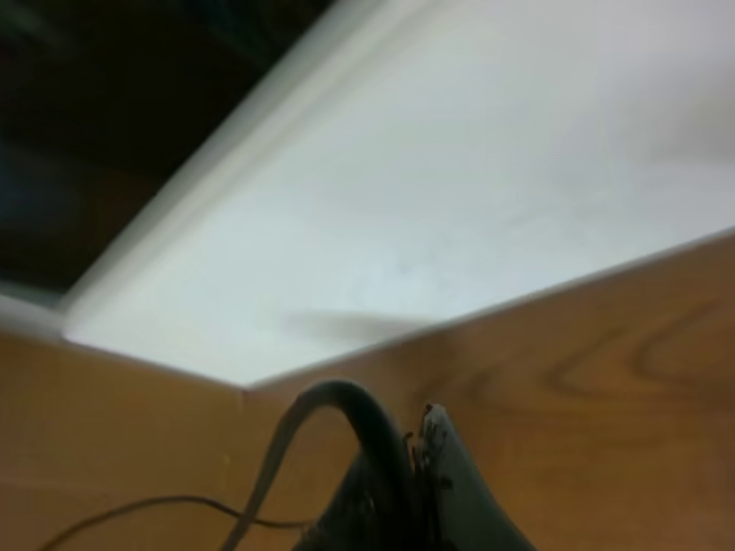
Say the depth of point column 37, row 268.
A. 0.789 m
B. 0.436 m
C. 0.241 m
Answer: A. 0.789 m
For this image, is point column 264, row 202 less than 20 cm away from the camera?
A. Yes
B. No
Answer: B. No
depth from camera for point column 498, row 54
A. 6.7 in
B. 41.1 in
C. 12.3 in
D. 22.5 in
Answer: C. 12.3 in
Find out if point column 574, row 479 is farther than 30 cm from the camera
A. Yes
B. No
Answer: A. Yes
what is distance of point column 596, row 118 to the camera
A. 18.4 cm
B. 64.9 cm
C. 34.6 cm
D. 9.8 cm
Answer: C. 34.6 cm
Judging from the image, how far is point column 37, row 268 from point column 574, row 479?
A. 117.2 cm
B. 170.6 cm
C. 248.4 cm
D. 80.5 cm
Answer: D. 80.5 cm
